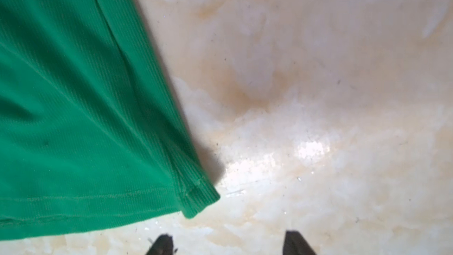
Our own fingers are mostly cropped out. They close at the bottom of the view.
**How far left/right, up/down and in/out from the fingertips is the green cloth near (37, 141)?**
12.7 cm left, 0.2 cm up and 7.6 cm forward

